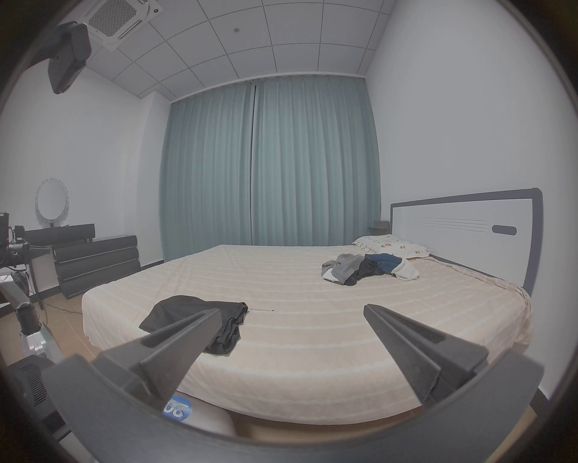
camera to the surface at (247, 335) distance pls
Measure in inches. 14.4
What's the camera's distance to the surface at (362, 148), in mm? 1782
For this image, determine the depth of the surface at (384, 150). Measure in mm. 1593
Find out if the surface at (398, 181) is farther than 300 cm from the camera no
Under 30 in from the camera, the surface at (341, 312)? yes
